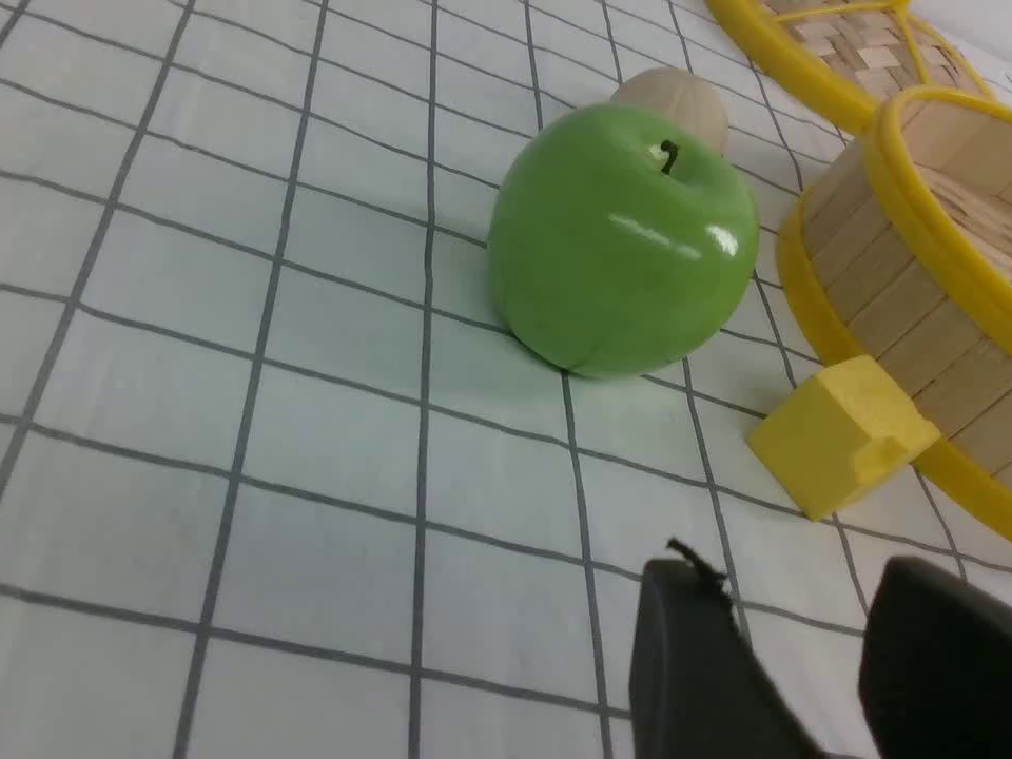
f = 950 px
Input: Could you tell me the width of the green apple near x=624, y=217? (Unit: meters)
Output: 0.077 m
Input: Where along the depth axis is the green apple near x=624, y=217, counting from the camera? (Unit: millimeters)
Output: 259 mm
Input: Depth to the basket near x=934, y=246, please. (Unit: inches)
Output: 13.0 in
